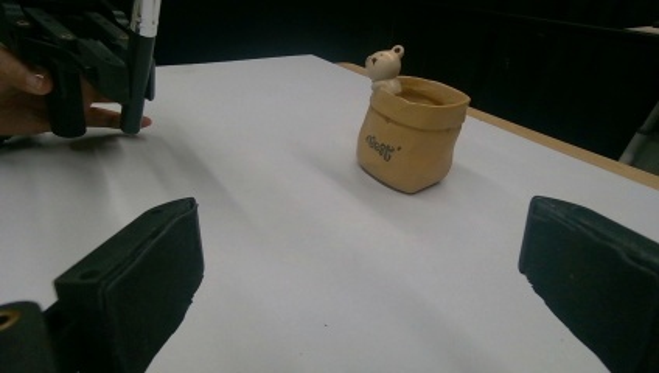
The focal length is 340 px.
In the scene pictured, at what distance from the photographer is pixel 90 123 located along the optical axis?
313 mm

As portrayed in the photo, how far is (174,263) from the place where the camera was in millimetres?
70

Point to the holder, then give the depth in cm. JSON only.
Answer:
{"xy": [407, 135], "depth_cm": 25.9}

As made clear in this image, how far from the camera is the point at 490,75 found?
4.949 feet

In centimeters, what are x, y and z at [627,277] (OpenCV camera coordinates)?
(5.4, 1.7, 6.1)

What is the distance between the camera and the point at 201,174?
0.284 metres

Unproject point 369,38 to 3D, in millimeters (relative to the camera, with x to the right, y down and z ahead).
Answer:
(173, -639, 1454)

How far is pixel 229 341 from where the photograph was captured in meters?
0.163

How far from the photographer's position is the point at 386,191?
0.288 meters

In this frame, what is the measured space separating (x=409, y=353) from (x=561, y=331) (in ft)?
0.295

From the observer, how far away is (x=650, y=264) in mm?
58

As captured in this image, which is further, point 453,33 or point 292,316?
point 453,33

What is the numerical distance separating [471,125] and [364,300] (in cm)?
33.0

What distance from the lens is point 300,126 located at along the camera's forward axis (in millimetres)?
388

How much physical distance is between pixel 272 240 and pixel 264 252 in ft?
0.042

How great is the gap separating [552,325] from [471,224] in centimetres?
8.8

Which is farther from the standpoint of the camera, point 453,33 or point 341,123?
point 453,33

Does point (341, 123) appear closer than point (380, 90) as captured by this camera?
No

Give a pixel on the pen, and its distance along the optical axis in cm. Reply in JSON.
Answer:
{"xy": [145, 53], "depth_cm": 18.2}
